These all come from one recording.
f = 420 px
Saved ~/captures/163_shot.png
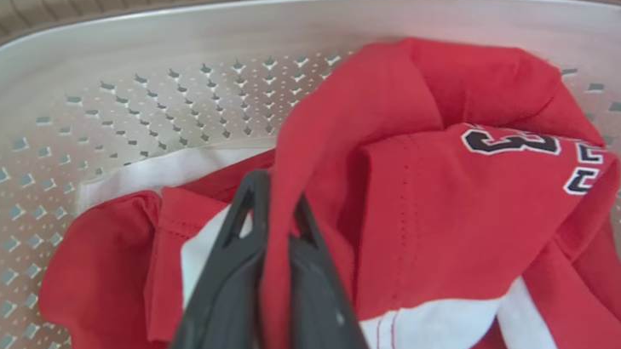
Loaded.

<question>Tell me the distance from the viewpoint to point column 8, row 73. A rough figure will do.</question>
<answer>I'd estimate 139 mm.</answer>
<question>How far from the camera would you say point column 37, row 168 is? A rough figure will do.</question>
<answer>179 mm.</answer>
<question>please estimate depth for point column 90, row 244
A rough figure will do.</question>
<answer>171 mm from the camera.</answer>
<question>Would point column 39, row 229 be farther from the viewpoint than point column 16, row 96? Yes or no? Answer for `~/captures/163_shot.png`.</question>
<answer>Yes</answer>
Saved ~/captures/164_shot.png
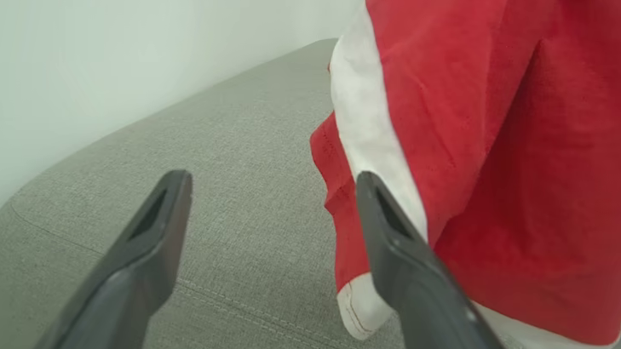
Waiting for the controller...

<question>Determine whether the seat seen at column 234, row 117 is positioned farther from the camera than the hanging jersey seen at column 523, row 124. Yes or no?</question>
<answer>Yes</answer>
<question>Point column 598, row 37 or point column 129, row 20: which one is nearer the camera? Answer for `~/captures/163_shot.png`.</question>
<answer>Point column 129, row 20 is closer to the camera.</answer>
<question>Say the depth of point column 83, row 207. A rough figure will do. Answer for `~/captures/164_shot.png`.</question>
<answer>Depth: 392 mm.</answer>
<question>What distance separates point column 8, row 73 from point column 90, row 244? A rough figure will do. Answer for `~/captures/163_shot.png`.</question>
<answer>It comes to 77 mm.</answer>
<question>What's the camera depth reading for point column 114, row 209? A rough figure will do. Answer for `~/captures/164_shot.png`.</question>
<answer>390 mm.</answer>
